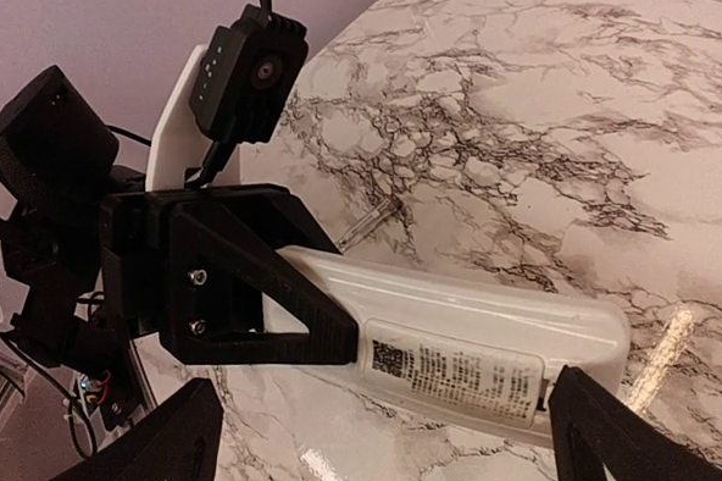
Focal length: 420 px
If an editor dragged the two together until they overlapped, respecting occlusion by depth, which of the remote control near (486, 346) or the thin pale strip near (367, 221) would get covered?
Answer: the thin pale strip
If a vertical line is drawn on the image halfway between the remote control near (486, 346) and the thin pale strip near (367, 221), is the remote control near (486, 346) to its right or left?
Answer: right
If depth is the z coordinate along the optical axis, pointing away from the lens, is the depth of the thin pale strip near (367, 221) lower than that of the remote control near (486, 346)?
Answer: no
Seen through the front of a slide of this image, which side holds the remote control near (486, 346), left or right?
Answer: right
